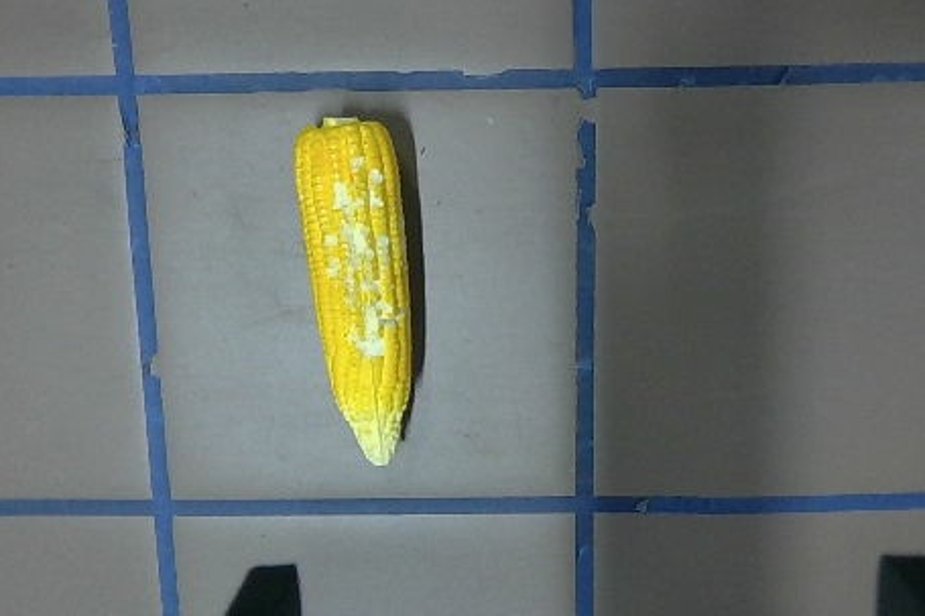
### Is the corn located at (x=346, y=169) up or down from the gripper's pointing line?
up

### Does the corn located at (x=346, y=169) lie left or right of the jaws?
left

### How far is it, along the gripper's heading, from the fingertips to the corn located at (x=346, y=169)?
299 mm

